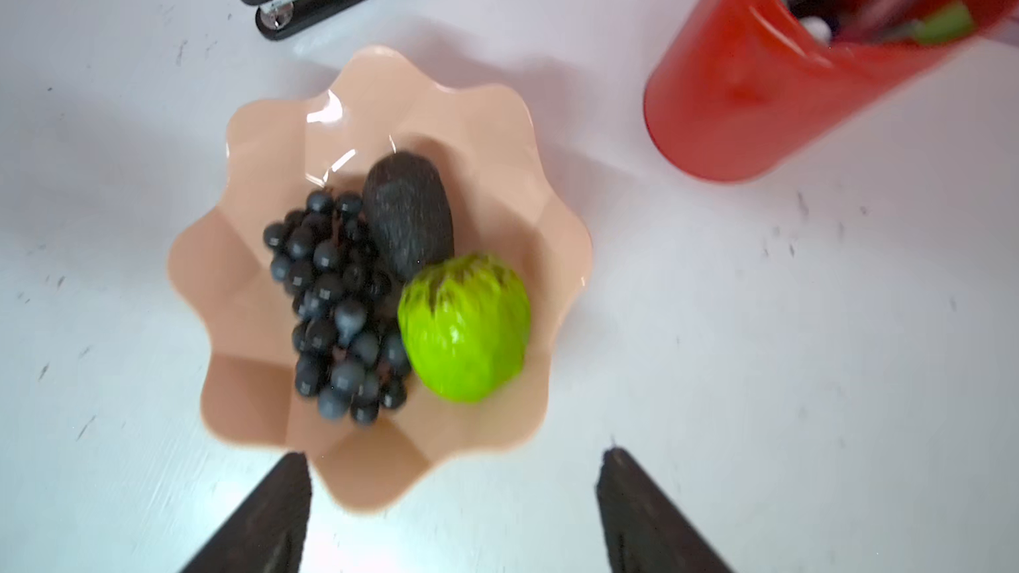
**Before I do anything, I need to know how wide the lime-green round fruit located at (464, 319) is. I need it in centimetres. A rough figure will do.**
7 centimetres

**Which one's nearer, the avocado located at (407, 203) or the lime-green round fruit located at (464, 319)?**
It looks like the lime-green round fruit is nearer.

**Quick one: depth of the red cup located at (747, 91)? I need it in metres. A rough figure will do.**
Maybe 0.22 metres.

